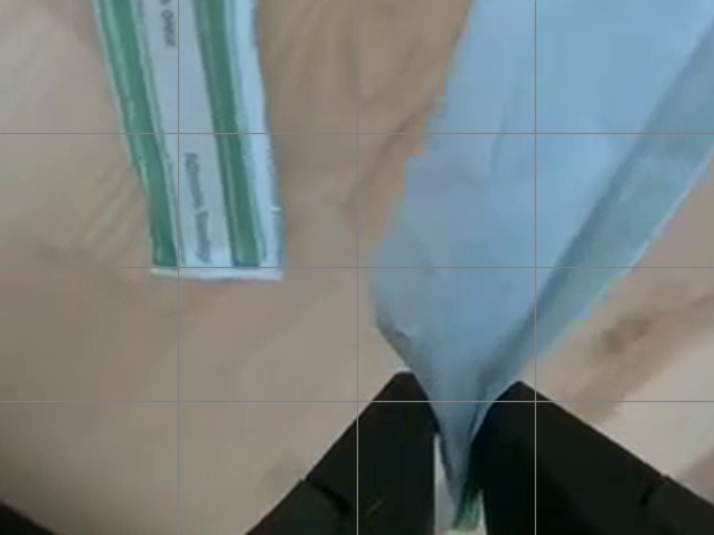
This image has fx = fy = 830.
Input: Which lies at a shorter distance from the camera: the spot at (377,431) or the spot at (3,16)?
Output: spot at (377,431)
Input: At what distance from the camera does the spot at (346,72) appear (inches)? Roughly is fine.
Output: 7
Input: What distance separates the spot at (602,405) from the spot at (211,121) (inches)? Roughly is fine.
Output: 5
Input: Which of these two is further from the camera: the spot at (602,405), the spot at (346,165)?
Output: spot at (602,405)
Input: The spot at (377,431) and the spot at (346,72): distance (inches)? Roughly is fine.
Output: 4
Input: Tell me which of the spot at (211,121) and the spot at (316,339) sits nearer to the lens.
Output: spot at (211,121)
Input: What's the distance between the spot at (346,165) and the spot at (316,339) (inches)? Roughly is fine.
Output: 2
